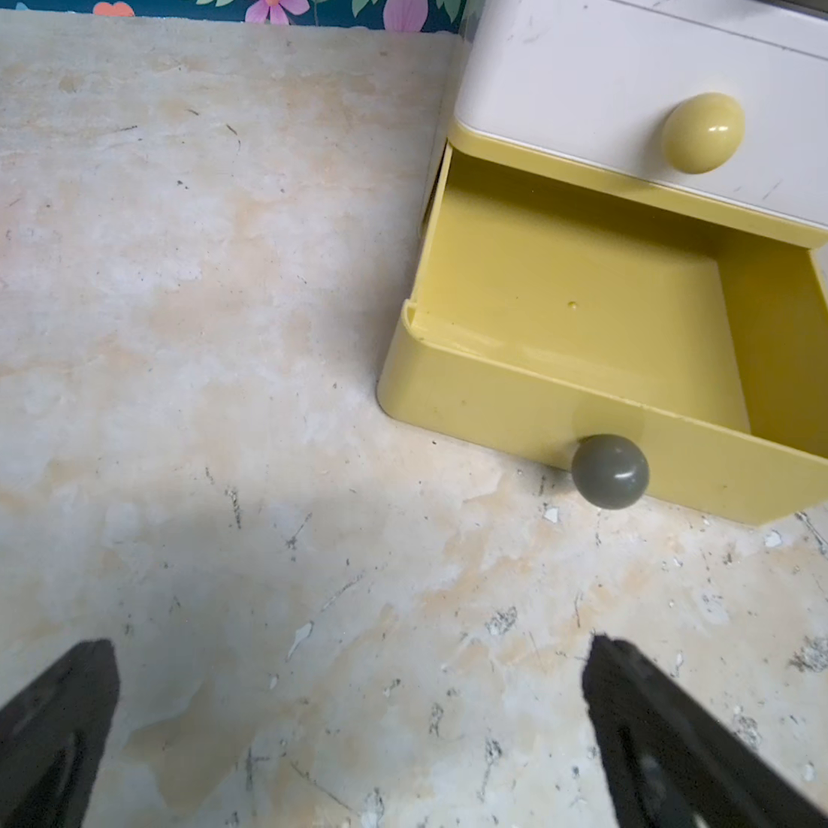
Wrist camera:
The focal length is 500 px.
how far left-right is the yellow knob located at (702,134) relative to the hand
Give it in millimeters. Digits only. Positive means right.
137

How far to the side of the end effector does the grey ball knob located at (607,466) lie, in millimeters? Digits only. Positive means right.
98

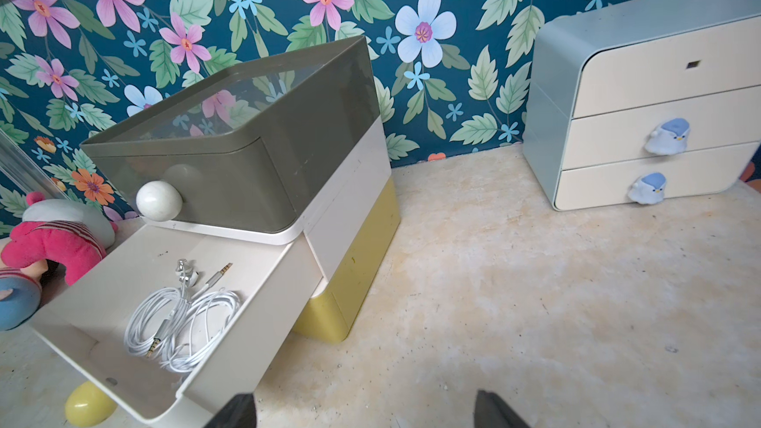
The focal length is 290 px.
how far left-right is the three-tier drawer box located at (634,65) relative to the hand
Give it in millimeters. Digits only. Count right as positive.
242

How far to the side of the end effector does the grey top tier located at (248,141) lie, in millimeters? Digits only. Use signs: + is right.
-67

